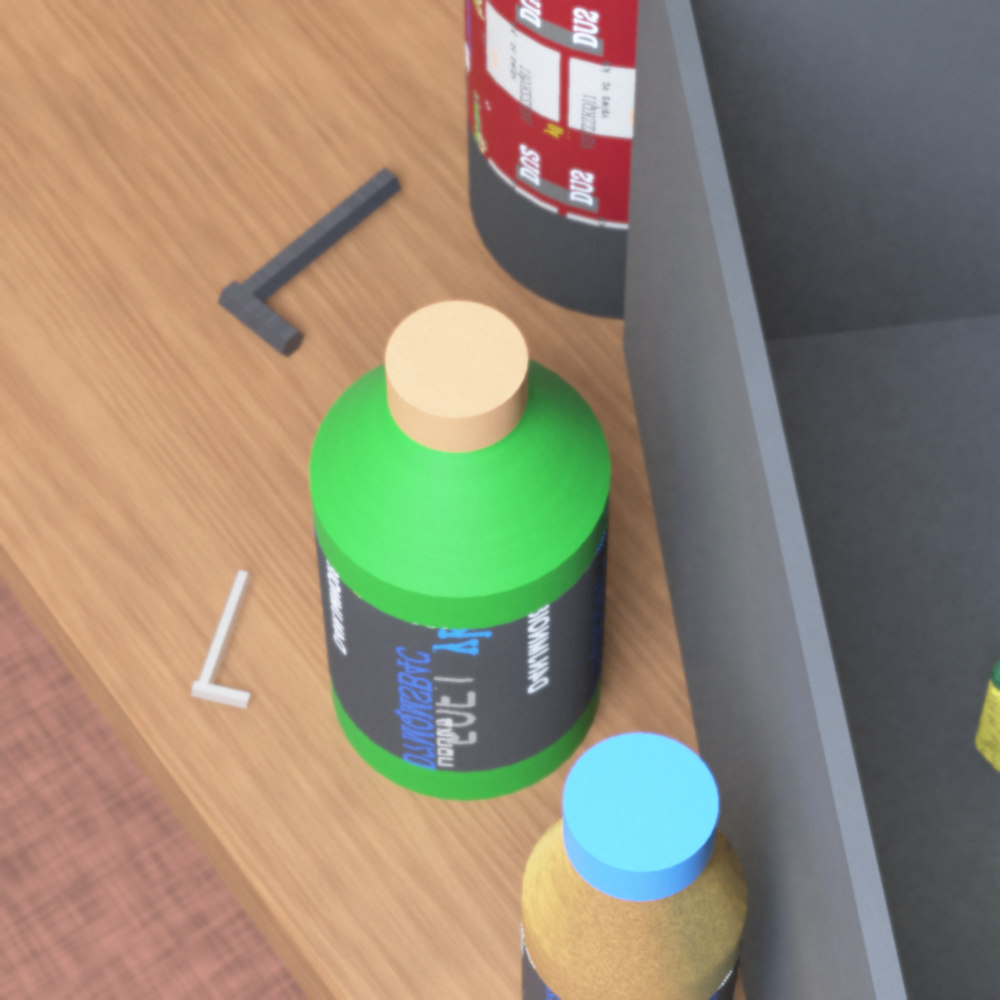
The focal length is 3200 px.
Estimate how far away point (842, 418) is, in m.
0.826
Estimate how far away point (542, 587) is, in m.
0.696
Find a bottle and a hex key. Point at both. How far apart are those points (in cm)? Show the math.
Bottle: pixel (634, 883), depth ~ 61.6 cm
Hex key: pixel (220, 648), depth ~ 78.9 cm
Offset across the image ~ 10.2 cm
Depth offset = 78.9 - 61.6 = 17.3 cm
Total distance = sqrt(offset across the image**2 + depth offset**2) = sqrt(10.2**2 + 17.3**2) = 20.1 cm
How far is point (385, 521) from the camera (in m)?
0.688
